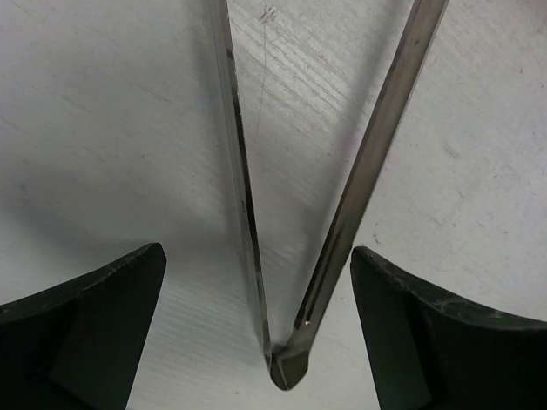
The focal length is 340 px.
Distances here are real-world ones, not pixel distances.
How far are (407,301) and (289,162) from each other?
0.082 metres

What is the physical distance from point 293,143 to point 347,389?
159 millimetres

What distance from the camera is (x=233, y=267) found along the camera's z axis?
0.165 metres

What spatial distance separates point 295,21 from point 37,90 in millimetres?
100

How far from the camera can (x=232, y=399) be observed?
0.650 feet

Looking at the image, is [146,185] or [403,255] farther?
[403,255]

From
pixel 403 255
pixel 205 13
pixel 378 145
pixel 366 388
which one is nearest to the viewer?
pixel 205 13

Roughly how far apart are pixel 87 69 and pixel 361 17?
0.106 m

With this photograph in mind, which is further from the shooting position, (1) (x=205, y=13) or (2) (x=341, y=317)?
(2) (x=341, y=317)

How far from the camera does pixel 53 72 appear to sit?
12.3 cm

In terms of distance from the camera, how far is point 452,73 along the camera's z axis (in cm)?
14.8

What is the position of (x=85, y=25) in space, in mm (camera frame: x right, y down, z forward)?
(-67, -64, 120)

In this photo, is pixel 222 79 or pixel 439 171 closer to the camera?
pixel 222 79

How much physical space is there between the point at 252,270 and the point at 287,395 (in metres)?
0.093

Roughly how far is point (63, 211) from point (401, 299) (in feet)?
0.444

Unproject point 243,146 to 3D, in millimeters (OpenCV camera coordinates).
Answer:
(-13, -25, 145)

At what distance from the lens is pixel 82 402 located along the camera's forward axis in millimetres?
85

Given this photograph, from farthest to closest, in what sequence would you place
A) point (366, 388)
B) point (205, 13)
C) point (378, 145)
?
1. point (366, 388)
2. point (378, 145)
3. point (205, 13)

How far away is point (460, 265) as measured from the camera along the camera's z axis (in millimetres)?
188

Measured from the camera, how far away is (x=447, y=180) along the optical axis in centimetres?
16.7

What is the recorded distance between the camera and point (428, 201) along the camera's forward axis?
0.557ft

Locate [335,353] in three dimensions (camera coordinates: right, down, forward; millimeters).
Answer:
(36, 87, 197)

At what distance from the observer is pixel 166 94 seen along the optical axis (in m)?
0.132
